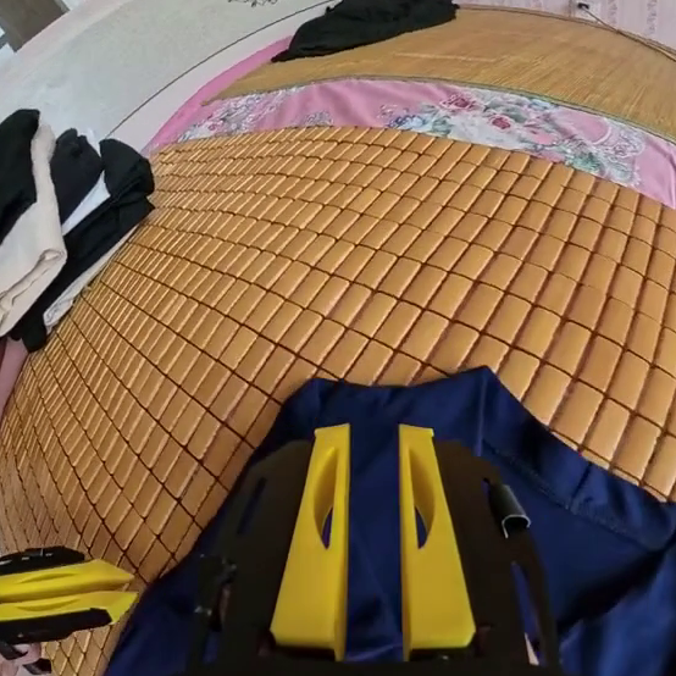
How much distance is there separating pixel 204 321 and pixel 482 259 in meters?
0.269

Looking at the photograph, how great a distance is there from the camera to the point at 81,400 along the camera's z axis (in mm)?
372

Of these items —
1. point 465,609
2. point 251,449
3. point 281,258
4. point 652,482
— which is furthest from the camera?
point 281,258

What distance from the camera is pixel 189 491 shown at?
25.2 cm

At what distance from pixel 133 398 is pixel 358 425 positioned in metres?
0.251

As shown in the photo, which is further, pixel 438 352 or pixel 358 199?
pixel 358 199

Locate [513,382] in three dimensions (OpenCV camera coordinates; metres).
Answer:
(0.121, 0.026, 0.219)

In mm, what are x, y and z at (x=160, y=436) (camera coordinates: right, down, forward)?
(-167, 82, 290)

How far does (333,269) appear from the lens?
323 mm

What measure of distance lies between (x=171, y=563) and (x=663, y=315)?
18.01 inches

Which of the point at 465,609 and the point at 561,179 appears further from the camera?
the point at 561,179

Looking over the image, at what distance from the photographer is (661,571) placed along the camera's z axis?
0.118 metres

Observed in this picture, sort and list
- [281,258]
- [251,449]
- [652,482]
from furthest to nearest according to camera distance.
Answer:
[281,258] > [251,449] > [652,482]

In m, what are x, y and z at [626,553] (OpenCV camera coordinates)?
(0.183, 0.123, 0.136)

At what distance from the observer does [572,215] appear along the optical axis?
0.280 metres

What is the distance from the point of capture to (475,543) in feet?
0.206

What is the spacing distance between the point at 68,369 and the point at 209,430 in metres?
0.320

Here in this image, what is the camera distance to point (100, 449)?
314 millimetres

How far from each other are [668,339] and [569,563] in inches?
7.62

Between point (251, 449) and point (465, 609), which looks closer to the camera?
point (465, 609)

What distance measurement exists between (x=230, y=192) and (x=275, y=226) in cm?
14.3

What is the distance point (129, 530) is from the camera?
0.825 feet

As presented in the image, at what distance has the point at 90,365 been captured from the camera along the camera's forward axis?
0.397 meters
